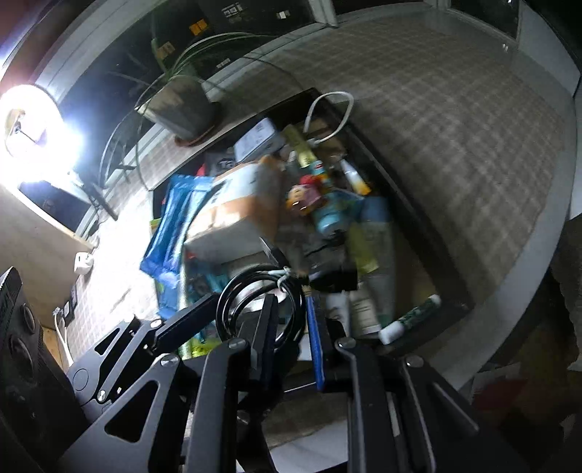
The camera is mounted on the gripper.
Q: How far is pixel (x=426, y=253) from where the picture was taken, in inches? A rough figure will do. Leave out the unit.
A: 7
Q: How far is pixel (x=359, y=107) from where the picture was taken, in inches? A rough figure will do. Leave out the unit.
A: 12
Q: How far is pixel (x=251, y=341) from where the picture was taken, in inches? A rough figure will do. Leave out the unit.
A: 3
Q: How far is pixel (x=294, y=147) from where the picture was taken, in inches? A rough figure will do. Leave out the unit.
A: 11
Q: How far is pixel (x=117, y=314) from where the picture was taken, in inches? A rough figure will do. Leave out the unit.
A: 15
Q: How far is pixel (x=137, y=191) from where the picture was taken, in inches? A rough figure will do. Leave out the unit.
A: 19
